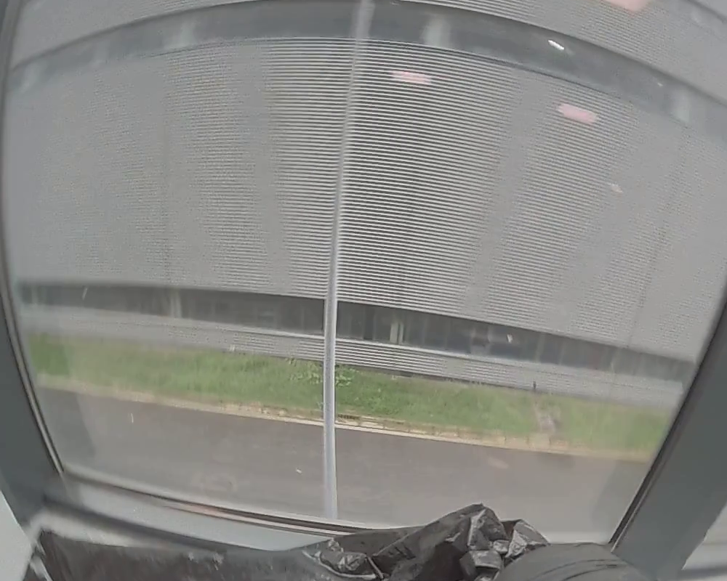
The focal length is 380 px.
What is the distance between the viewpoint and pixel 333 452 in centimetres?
65.0

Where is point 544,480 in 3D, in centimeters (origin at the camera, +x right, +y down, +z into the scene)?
(32.0, 33.8, 56.6)

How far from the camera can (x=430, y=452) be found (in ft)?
1.997

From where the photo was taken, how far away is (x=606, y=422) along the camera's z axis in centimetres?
54.7

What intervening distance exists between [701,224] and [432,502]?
2.199 ft

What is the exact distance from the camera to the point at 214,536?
0.631m

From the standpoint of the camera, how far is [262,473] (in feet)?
2.177

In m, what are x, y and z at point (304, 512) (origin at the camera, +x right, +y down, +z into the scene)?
(-0.129, 0.399, 0.634)

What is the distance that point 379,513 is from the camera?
0.617 m

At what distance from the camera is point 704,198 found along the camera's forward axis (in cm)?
44.6

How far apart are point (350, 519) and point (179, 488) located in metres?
0.345

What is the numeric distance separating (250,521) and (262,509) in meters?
0.041

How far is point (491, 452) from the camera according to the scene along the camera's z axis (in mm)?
591

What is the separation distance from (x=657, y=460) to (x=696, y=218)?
454 mm

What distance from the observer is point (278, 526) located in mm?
636

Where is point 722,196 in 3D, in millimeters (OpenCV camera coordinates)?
(541, -192, 435)
